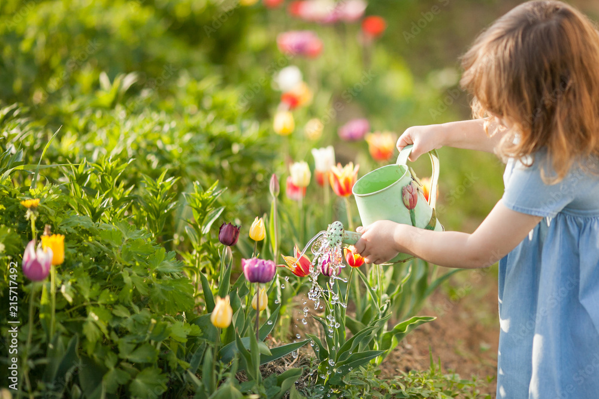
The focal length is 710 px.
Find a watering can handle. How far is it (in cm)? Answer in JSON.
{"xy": [435, 171], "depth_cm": 109.4}
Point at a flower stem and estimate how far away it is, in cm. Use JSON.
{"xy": [53, 301], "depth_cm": 92.9}
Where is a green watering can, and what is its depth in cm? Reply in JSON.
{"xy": [395, 199], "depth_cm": 102.9}
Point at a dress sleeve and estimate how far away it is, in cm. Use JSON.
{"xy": [537, 190], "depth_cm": 92.9}
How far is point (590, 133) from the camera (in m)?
0.939
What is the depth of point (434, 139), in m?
1.105
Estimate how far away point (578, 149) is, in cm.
94.3
